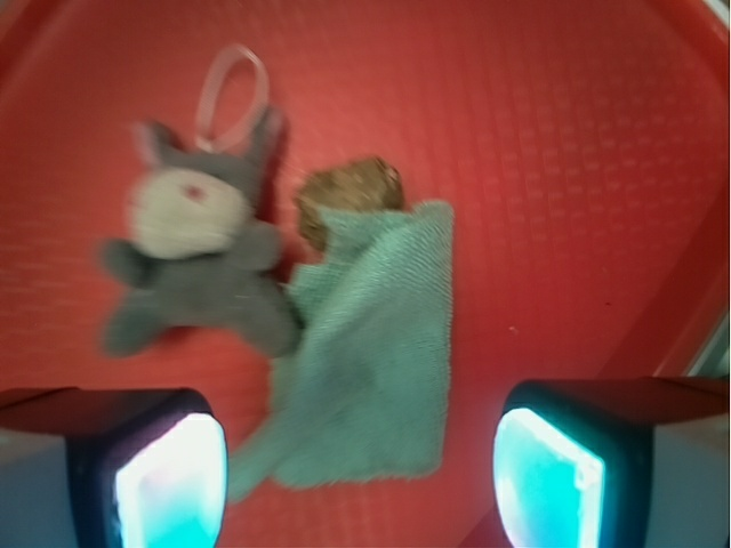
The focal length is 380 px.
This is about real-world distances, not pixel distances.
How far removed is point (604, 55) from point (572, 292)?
0.305ft

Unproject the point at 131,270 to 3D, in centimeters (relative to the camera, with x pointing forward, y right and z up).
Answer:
(10.7, -6.3, 0.3)

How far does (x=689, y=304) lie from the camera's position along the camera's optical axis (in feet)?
0.43

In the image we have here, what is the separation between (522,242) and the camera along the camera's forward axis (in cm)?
13.9

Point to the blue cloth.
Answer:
[372, 349]

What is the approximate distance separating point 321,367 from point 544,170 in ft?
0.35

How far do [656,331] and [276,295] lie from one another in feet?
0.46

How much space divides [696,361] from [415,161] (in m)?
0.13

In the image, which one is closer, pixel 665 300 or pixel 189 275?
pixel 189 275

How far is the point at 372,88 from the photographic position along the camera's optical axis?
0.14 m

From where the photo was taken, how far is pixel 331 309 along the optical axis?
11.9 centimetres

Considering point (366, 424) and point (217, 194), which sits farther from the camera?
point (366, 424)

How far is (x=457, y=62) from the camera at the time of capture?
135 millimetres

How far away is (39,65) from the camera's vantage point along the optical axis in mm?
136

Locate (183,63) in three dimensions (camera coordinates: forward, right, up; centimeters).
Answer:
(13.6, -6.1, 8.1)

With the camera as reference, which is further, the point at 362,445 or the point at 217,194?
the point at 362,445

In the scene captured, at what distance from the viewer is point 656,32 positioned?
0.13 metres

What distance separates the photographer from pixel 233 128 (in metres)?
0.14
